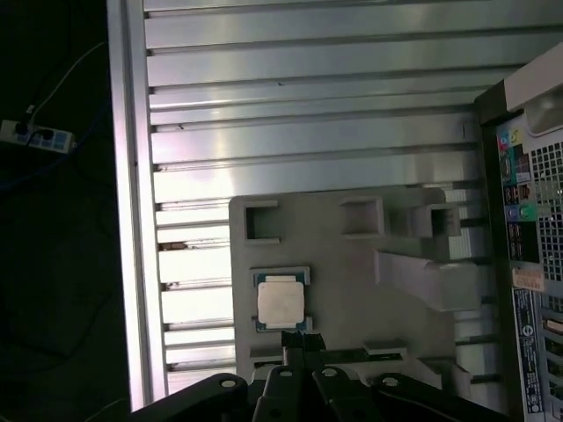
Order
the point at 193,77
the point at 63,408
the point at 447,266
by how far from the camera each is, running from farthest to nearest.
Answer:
1. the point at 63,408
2. the point at 193,77
3. the point at 447,266

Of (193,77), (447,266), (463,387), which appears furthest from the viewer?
(193,77)

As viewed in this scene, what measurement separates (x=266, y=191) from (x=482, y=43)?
27.4cm

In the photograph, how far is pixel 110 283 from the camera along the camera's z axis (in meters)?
1.14

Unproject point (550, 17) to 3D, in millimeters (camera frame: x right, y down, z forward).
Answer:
(282, -208, 362)

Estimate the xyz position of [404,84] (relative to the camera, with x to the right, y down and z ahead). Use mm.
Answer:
(127, -135, 358)

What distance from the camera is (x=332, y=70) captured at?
1.169 feet

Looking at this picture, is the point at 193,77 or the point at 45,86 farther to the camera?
the point at 45,86

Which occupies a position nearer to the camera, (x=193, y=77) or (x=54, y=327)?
(x=193, y=77)

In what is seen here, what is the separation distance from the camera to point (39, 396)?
1126 millimetres

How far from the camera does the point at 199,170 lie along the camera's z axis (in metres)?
0.35

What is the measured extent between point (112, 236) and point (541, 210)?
1.15 metres

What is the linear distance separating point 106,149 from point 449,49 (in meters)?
1.10

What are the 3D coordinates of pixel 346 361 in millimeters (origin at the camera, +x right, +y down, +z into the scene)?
(60, 135, 319)

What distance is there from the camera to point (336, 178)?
351 mm

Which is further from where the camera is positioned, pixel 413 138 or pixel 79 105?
pixel 79 105

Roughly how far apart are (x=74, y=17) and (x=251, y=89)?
1.20 meters

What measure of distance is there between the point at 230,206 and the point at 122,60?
0.18m

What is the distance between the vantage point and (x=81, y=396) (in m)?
1.13

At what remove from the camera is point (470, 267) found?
0.674 ft

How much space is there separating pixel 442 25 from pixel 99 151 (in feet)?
3.62

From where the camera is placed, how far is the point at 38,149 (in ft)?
3.73

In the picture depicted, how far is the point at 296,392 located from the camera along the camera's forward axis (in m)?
0.10
